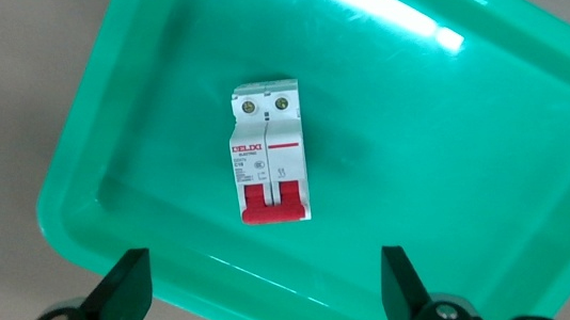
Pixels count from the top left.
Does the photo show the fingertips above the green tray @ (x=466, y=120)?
No
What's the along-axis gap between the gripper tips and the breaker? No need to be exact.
4 centimetres
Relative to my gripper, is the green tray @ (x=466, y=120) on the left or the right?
Right
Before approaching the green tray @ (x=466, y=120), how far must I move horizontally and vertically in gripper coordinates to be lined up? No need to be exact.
12 centimetres to the right / 4 centimetres up
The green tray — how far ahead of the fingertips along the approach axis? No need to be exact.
10 centimetres
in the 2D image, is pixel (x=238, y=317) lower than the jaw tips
Yes
